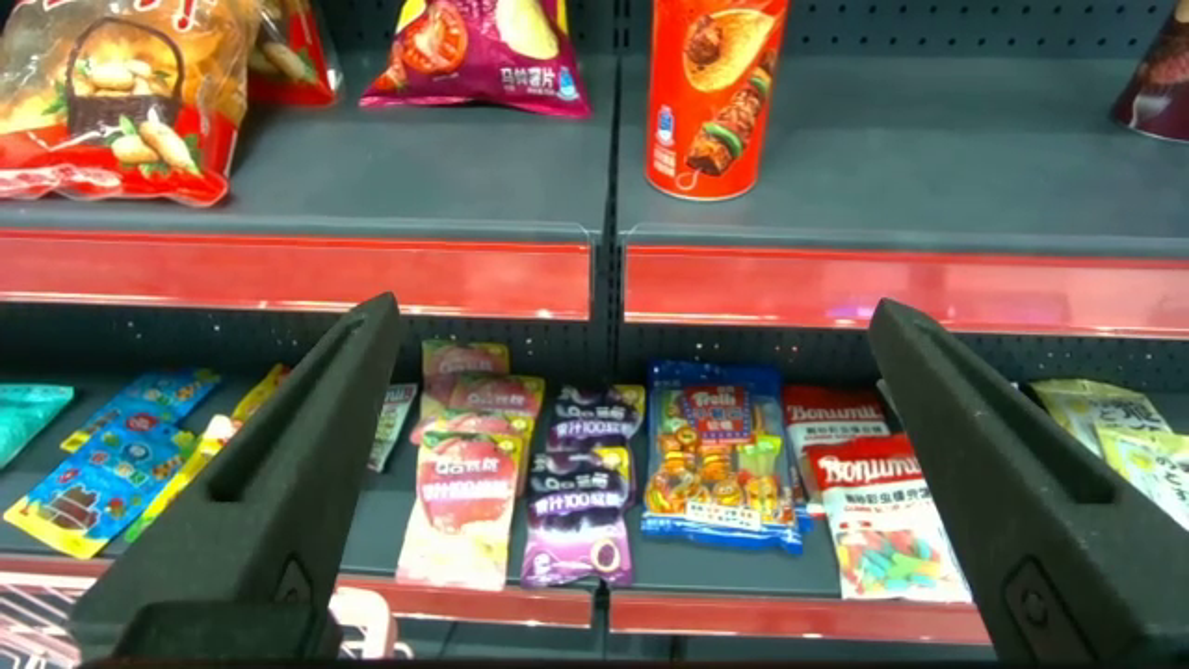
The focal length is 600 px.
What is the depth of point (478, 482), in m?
0.634
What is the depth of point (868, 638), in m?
0.597
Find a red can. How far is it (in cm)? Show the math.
Pixel: (716, 93)
Edges: (648, 95), (769, 101)
Size in the image = sqrt((769 - 648)**2 + (101 - 95)**2) = 121 px
Physical size ~ 6.3 cm
Depth = focal length * physical size / size in the image = 600 * 6.3 / 121 = 31.2 cm
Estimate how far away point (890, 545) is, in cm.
59.9
